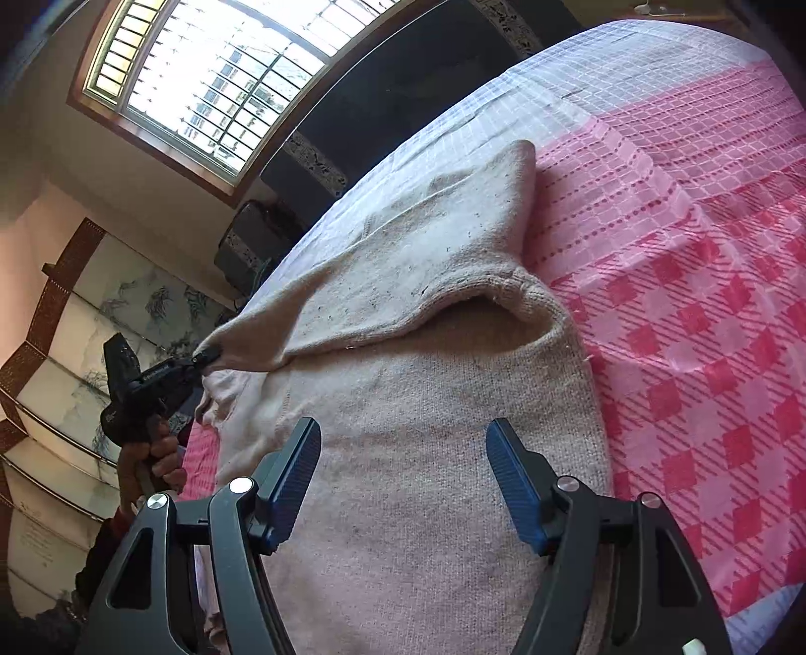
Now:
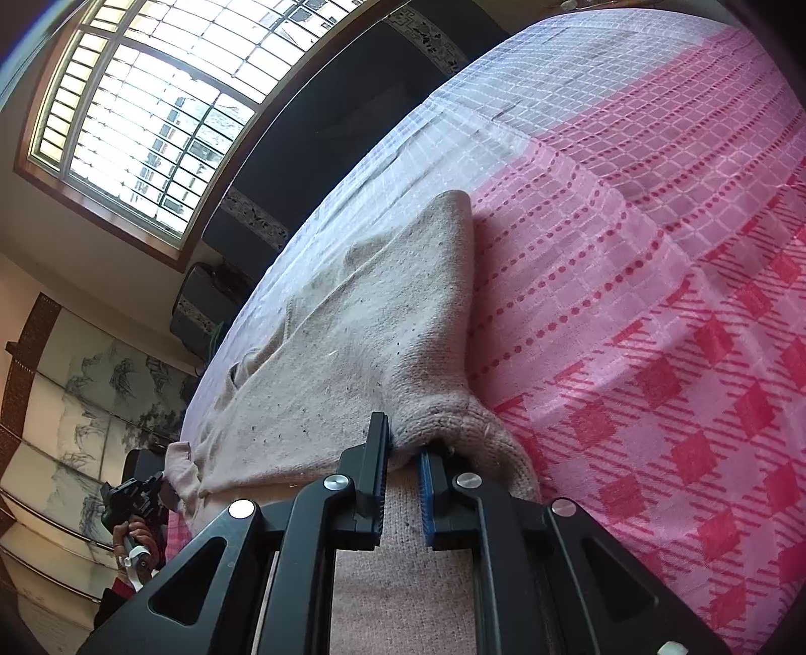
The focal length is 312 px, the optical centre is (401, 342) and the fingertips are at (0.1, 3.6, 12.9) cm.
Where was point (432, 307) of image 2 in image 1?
[495, 214]
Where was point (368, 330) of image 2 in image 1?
[443, 229]
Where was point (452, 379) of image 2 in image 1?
[505, 255]
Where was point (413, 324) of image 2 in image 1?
[480, 224]
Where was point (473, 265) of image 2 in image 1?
[533, 190]
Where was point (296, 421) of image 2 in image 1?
[365, 298]
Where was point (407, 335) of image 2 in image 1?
[475, 230]
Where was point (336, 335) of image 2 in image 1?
[414, 235]
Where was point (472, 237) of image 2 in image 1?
[534, 173]
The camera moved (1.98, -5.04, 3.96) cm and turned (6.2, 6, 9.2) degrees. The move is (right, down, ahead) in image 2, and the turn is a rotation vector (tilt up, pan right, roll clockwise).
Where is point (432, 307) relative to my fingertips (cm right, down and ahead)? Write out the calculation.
In image 1: (495, 214)
Lens distortion: too large to triangulate
Depth by eye ≈ 13.2 cm
Right of the camera = (x - centre x) · depth / focal length = (432 - 401) · 13.2 / 312 = 1.3 cm
Down from the camera = (y - centre y) · depth / focal length = (307 - 342) · 13.2 / 312 = -1.5 cm
Offset = (right, down, depth) - fingertips = (1.3, -1.5, 13.2) - (0.1, 3.6, 12.9) = (1.2, -5.1, 0.3) cm
Between the fingers? no
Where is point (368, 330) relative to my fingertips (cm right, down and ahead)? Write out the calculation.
In image 1: (443, 229)
Lens distortion: too large to triangulate
Depth by eye ≈ 16.3 cm
Right of the camera = (x - centre x) · depth / focal length = (368 - 401) · 16.3 / 312 = -1.7 cm
Down from the camera = (y - centre y) · depth / focal length = (330 - 342) · 16.3 / 312 = -0.6 cm
Offset = (right, down, depth) - fingertips = (-1.7, -0.6, 16.3) - (0.1, 3.6, 12.9) = (-1.8, -4.2, 3.4) cm
Between the fingers? no
